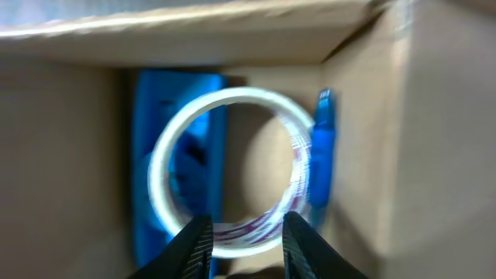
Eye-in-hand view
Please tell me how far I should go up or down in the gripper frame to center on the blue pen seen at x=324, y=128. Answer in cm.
3.0 cm up
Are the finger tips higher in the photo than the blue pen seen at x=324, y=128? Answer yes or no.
no
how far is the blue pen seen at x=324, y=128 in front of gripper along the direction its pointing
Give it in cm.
about 2.9 cm
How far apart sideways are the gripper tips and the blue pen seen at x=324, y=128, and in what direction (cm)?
3.4 cm right
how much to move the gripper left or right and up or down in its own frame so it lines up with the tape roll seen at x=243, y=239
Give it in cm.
0.1 cm left / 3.9 cm down
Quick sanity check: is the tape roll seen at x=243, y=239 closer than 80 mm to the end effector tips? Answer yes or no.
yes
